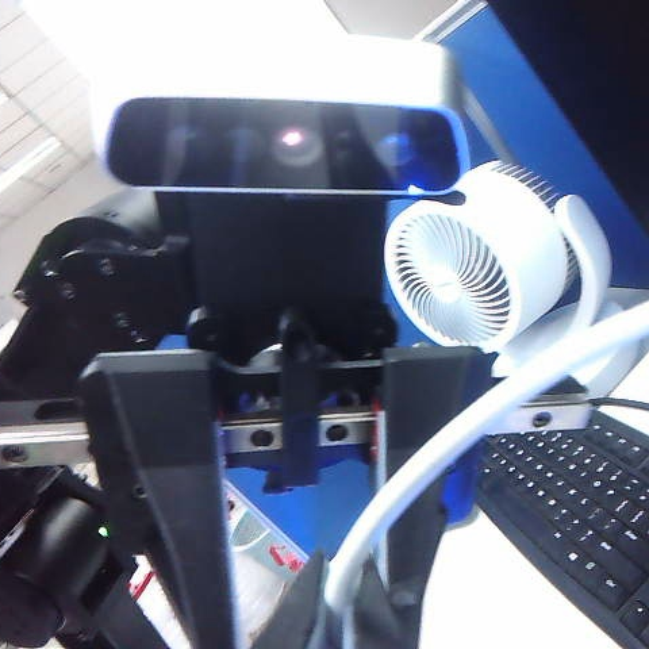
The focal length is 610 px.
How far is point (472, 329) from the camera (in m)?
0.719
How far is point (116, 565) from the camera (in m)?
0.413
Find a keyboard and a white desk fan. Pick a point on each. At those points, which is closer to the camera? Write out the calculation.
Keyboard: pixel (644, 534), depth ≈ 47.0 cm
White desk fan: pixel (476, 269), depth ≈ 68.0 cm
Compare the depths: 47.0 < 68.0
Closer: keyboard
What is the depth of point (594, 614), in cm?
45.1
